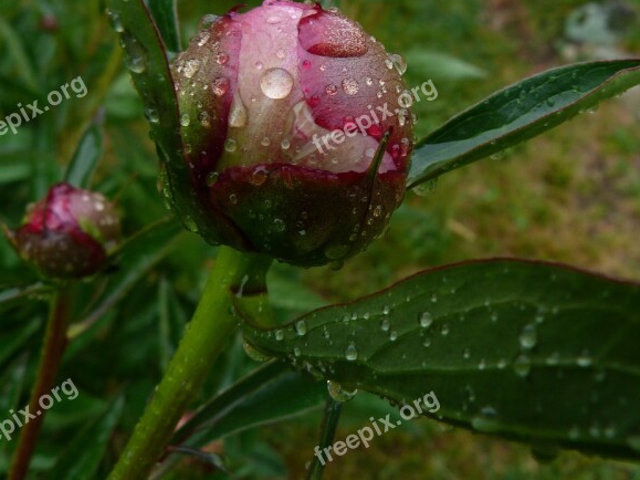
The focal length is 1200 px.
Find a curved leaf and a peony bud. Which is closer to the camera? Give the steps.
Curved leaf: pixel (530, 111), depth ≈ 20.6 cm
Peony bud: pixel (293, 129), depth ≈ 18.3 cm
Comparison: 18.3 < 20.6
Answer: peony bud
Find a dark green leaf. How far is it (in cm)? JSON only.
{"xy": [144, 60], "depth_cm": 17.7}
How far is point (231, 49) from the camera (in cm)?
18.8
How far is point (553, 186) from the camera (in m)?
0.696
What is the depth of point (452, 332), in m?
0.167
